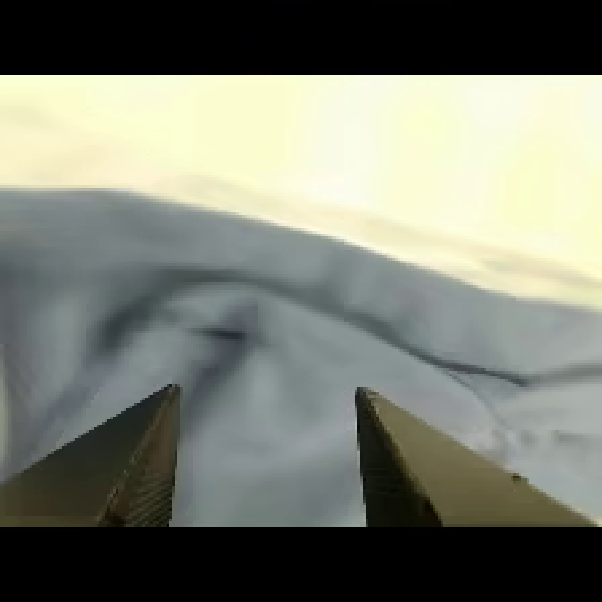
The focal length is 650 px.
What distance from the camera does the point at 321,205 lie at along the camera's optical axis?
24.9cm

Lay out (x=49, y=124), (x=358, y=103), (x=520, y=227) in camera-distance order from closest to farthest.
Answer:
1. (x=49, y=124)
2. (x=358, y=103)
3. (x=520, y=227)

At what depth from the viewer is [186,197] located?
219 millimetres

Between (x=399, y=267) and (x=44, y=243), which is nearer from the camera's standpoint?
(x=44, y=243)

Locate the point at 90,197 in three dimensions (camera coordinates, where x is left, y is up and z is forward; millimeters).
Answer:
(60, 36, 202)

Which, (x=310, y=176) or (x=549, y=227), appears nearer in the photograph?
(x=310, y=176)

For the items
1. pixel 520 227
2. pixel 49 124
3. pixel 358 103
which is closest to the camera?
pixel 49 124

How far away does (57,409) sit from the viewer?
0.735 feet

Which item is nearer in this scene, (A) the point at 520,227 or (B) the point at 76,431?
(B) the point at 76,431

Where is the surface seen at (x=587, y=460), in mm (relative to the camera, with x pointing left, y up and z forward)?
(-214, -104, 450)

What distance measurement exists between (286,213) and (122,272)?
65mm

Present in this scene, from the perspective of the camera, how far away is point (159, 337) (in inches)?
9.22

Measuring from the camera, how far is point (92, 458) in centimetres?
8.1

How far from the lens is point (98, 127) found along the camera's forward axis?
195 millimetres

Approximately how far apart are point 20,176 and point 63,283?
0.036m

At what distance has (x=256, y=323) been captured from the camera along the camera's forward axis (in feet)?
0.837

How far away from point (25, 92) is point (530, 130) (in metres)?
0.219

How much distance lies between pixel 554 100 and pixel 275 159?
15.0 centimetres

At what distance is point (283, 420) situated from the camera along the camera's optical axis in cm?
28.2

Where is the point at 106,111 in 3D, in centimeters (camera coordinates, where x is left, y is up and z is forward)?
(5.3, 6.0, 19.5)

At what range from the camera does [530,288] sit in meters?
0.343

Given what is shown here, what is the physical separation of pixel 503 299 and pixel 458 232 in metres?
0.060

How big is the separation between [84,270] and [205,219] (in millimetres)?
45
